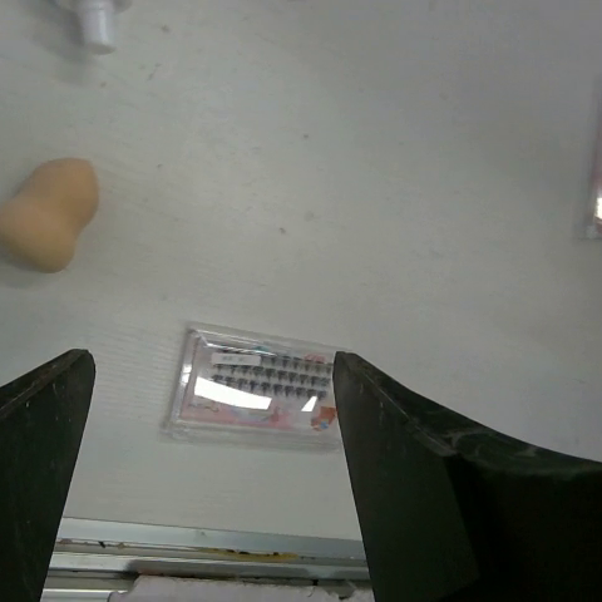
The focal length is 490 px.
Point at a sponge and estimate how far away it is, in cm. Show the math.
Position in the image: (40, 231)
Edges: (10, 256), (95, 172)
Apparent span = sqrt((95 - 10)^2 + (256 - 172)^2) = 120 px
Real span ≈ 5.4 cm
Distance from the camera = focal length * real span / apparent span = 490 * 5.4 / 120 = 22.1 cm
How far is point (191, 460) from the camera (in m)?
0.29
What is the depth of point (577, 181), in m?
0.37
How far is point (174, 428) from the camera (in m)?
0.28
